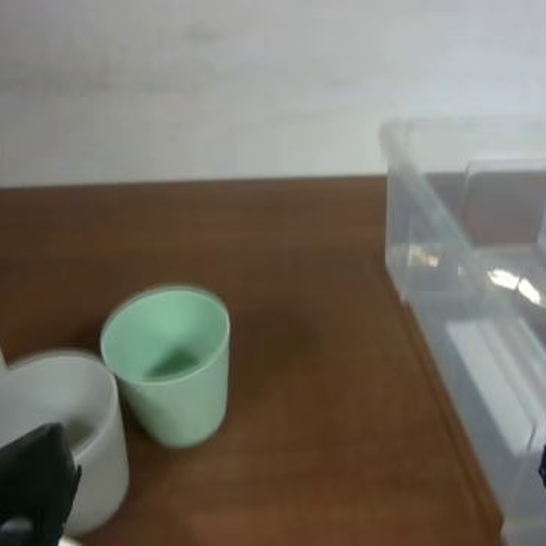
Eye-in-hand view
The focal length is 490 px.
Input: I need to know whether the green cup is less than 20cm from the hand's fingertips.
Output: no
